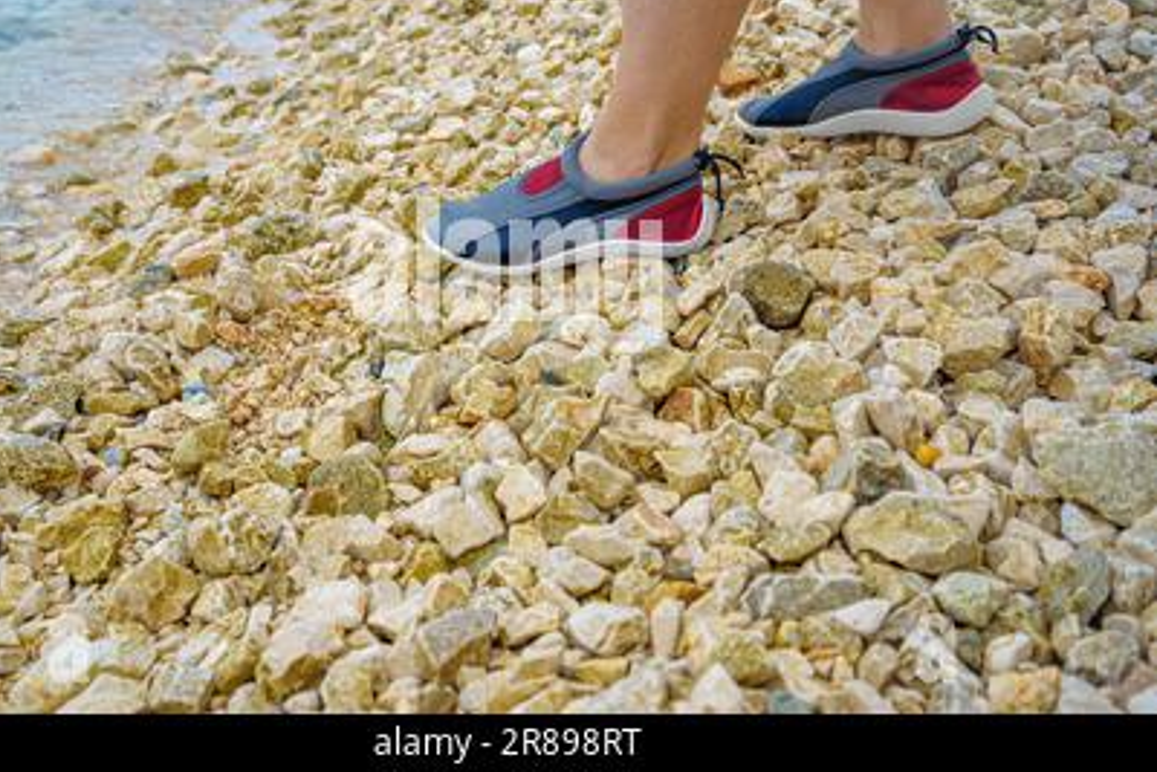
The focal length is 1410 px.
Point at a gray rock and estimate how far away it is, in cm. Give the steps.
Location: (912, 533)
Endpoints: (848, 519), (979, 550)
Size in the image = √((979 − 848)² + (550 − 519)²) = 135 px
Actual size ≈ 10.0 cm
Distance = focal length × actual size / size in the image = 1410 × 10.0 / 135 = 104.4 cm
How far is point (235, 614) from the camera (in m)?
1.11
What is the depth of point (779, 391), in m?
1.20
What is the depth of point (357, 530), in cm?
115.9
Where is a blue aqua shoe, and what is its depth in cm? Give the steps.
Location: (883, 93)
Endpoints: (739, 119), (982, 79)
Size in the image = √((982 − 739)² + (119 − 79)²) = 246 px
Actual size ≈ 26.1 cm
Distance = focal length × actual size / size in the image = 1410 × 26.1 / 246 = 149.6 cm
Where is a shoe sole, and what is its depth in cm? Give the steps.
Location: (588, 250)
Endpoints: (429, 250), (713, 232)
Size in the image = √((713 − 429)² + (250 − 232)²) = 285 px
Actual size ≈ 28.1 cm
Distance = focal length × actual size / size in the image = 1410 × 28.1 / 285 = 139.0 cm
